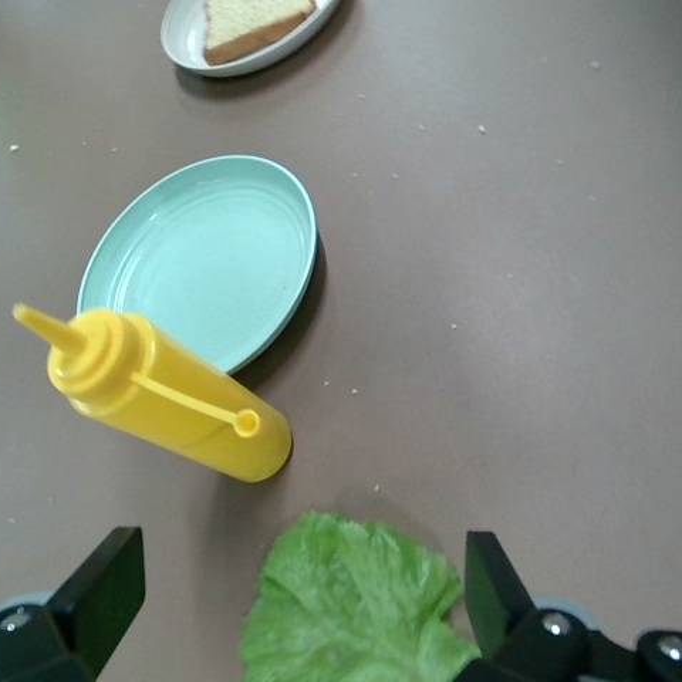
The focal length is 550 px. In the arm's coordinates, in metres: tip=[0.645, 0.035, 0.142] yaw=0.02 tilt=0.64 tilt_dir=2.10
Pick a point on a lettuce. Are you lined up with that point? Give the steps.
Lettuce: at (353, 603)
Going straight down, the gripper lands at: (410, 563)
Error right in the image ~ -0.031 m
Error up in the image ~ -0.017 m
Image right, in the arm's axes = (cos(yaw), sin(yaw)) = (cos(0.02), sin(0.02)) = (1.000, 0.020)
Image up, in the arm's axes = (-sin(yaw), cos(yaw)) = (-0.020, 1.000)
Move = error right * image right + error up * image up = -0.031 * (1.000, 0.020) + (-0.017) * (-0.020, 1.000) = (-0.031, -0.018) m
New position = tip + move = (0.645, 0.035) + (-0.031, -0.018) = (0.614, 0.017) m
Distance to move = sqrt((-0.031)**2 + (-0.018)**2) = 0.036 m
Lined up (within 0.02 m)? 0.036 >= 0.02, so no
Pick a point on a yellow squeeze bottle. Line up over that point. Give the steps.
Yellow squeeze bottle: at (130, 377)
Going straight down, the gripper lands at: (410, 563)
Error right in the image ~ -0.079 m
Error up in the image ~ 0.066 m
Image right, in the arm's axes = (cos(yaw), sin(yaw)) = (cos(0.02), sin(0.02)) = (1.000, 0.020)
Image up, in the arm's axes = (-sin(yaw), cos(yaw)) = (-0.020, 1.000)
Move = error right * image right + error up * image up = -0.079 * (1.000, 0.020) + 0.066 * (-0.020, 1.000) = (-0.080, 0.064) m
New position = tip + move = (0.645, 0.035) + (-0.080, 0.064) = (0.565, 0.099) m
Distance to move = sqrt((-0.080)**2 + 0.064**2) = 0.102 m
Lined up to begin with (within 0.02 m)? 0.102 >= 0.02, so no
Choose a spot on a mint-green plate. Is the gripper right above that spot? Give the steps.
Mint-green plate: at (208, 255)
Going straight down, the gripper lands at: (410, 563)
Error right in the image ~ -0.149 m
Error up in the image ~ 0.226 m
Image right, in the arm's axes = (cos(yaw), sin(yaw)) = (cos(0.02), sin(0.02)) = (1.000, 0.020)
Image up, in the arm's axes = (-sin(yaw), cos(yaw)) = (-0.020, 1.000)
Move = error right * image right + error up * image up = -0.149 * (1.000, 0.020) + 0.226 * (-0.020, 1.000) = (-0.154, 0.223) m
New position = tip + move = (0.645, 0.035) + (-0.154, 0.223) = (0.491, 0.258) m
Distance to move = sqrt((-0.154)**2 + 0.223**2) = 0.271 m
Lined up (within 0.02 m)? 0.271 >= 0.02, so no
